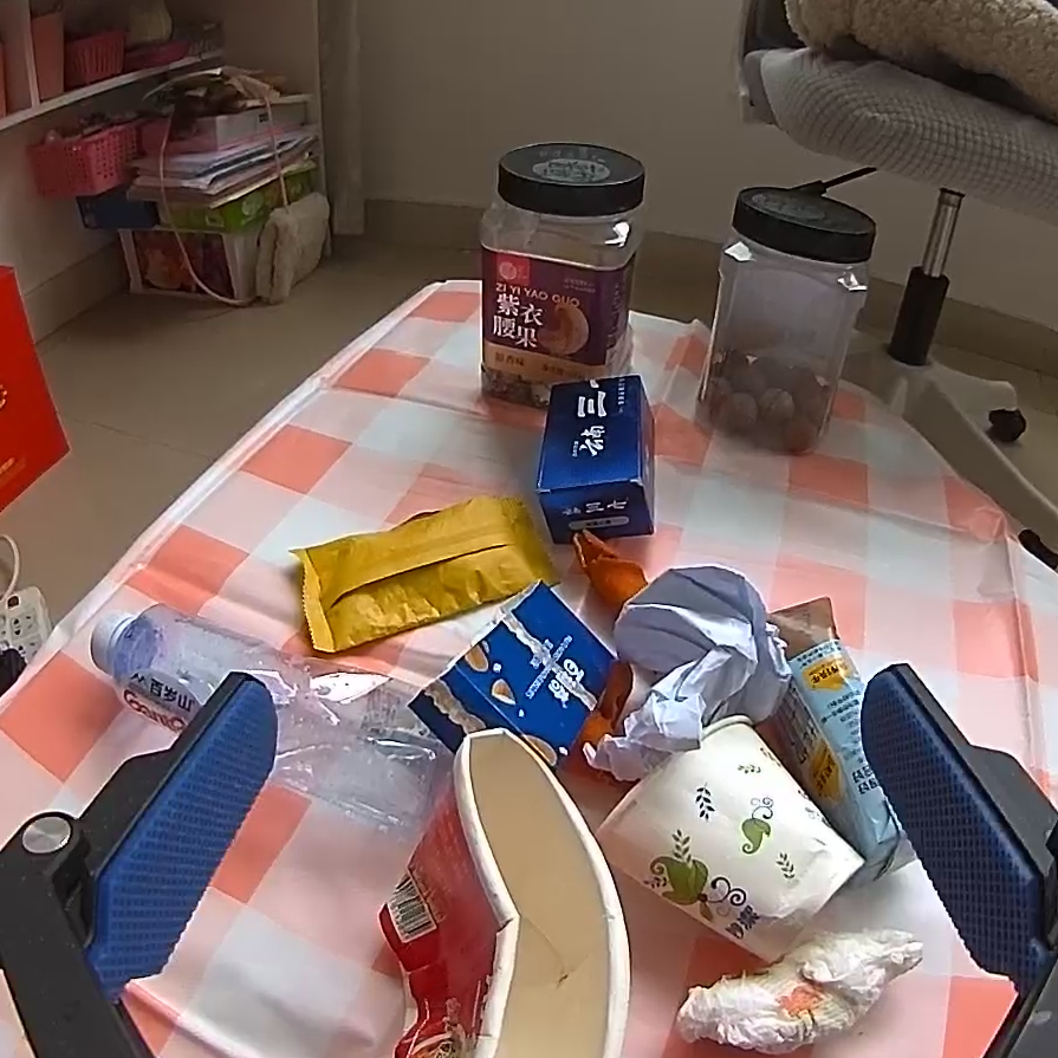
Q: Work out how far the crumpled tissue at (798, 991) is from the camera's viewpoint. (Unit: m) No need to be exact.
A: Close to 0.20 m.
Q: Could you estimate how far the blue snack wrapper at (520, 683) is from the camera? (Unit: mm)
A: It's 275 mm away.
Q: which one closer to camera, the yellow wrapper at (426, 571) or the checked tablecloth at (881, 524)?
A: The yellow wrapper, by the look of it.
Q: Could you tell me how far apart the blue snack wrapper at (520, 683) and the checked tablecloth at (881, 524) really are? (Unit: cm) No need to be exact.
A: About 27 cm, straight-line.
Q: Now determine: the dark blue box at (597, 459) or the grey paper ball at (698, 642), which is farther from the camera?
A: The dark blue box lies farther out.
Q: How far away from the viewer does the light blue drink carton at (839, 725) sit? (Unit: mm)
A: That's 257 mm.
